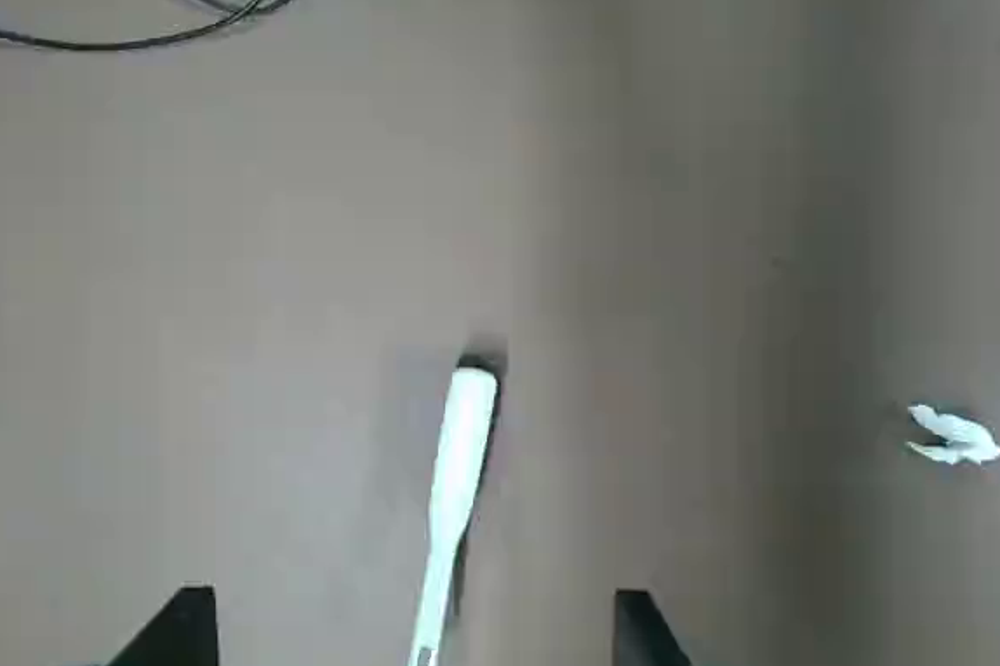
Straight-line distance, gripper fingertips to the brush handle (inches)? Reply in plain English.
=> My estimate: 16.0 in.
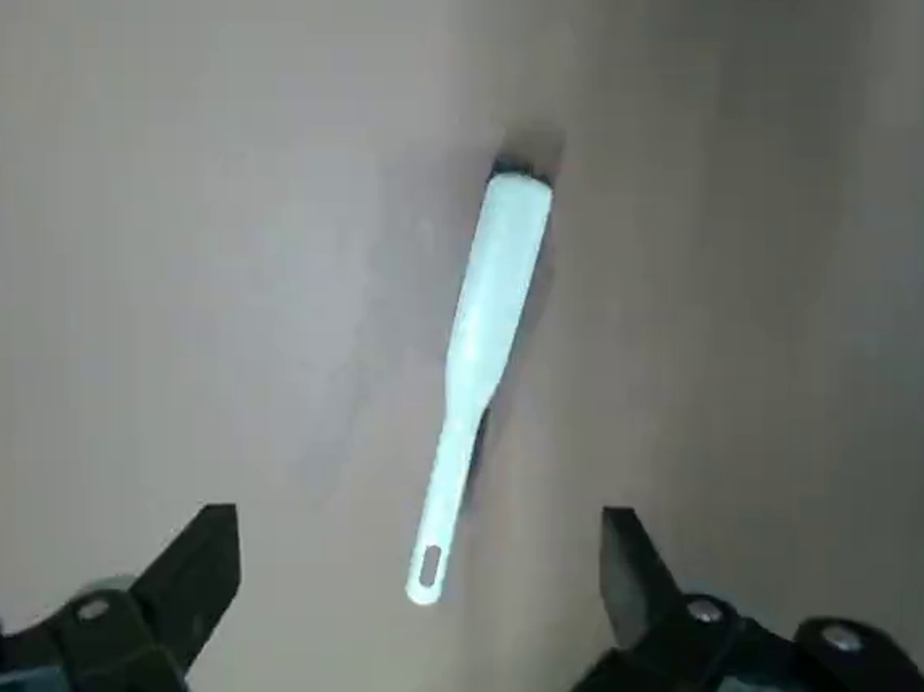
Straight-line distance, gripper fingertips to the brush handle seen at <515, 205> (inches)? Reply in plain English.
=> My estimate: 9.0 in.
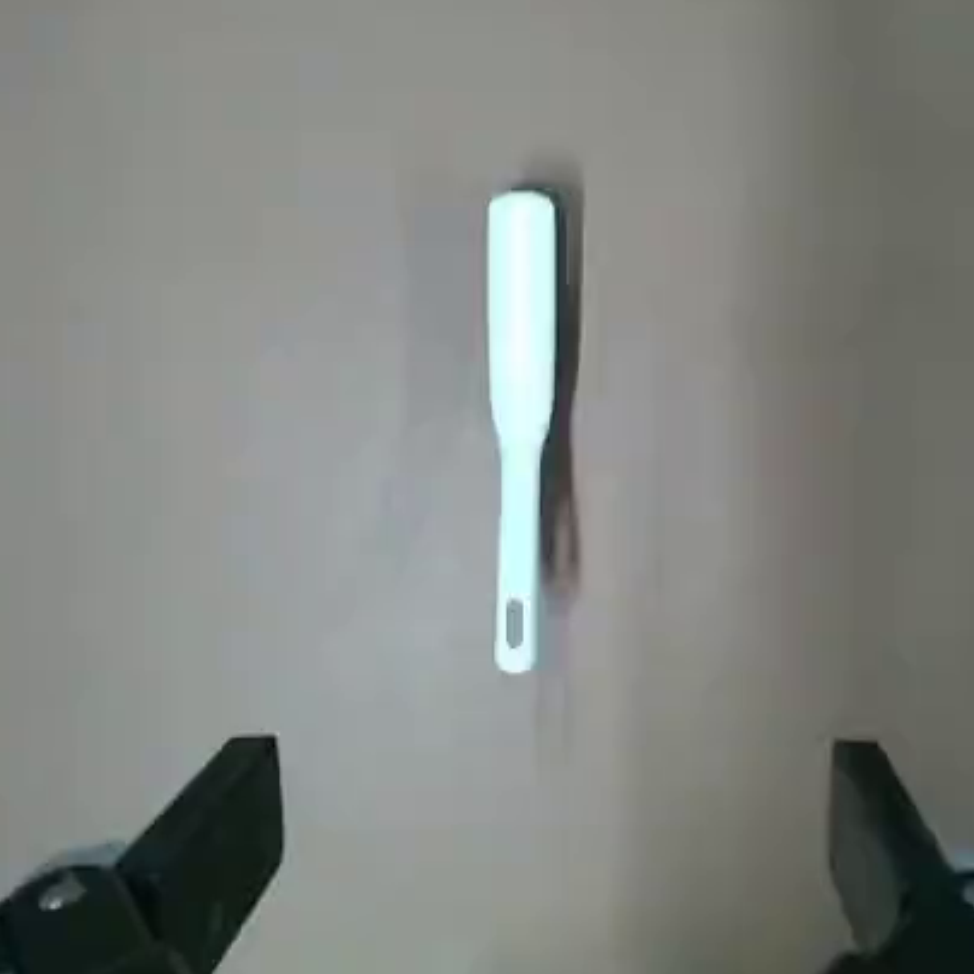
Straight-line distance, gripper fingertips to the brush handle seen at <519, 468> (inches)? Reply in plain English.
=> My estimate: 15.9 in.
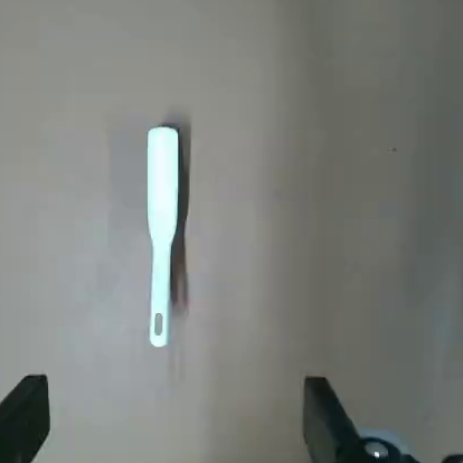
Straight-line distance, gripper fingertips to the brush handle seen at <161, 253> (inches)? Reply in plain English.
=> My estimate: 16.2 in.
